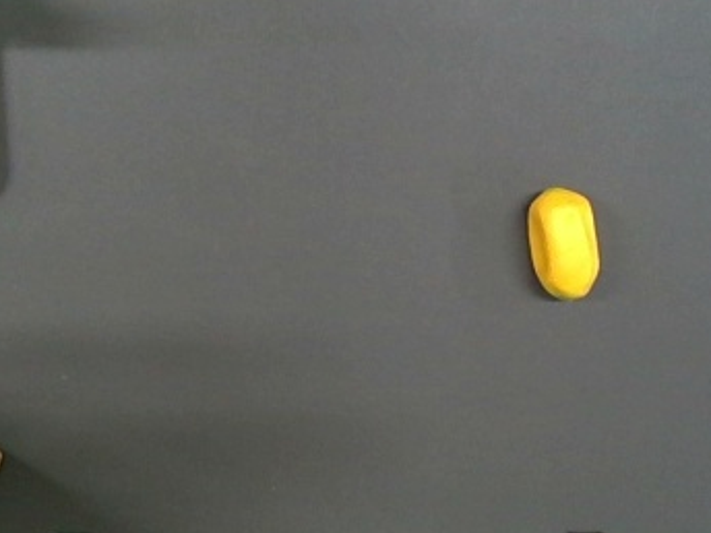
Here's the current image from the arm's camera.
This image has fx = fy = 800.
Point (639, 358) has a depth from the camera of 0.620 m.
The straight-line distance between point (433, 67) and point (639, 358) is 0.277 m.
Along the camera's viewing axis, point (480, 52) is 0.573 m out.
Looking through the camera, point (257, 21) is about 0.573 m away.
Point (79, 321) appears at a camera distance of 0.626 m.
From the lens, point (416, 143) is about 0.589 m away.
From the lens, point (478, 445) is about 0.639 m away.
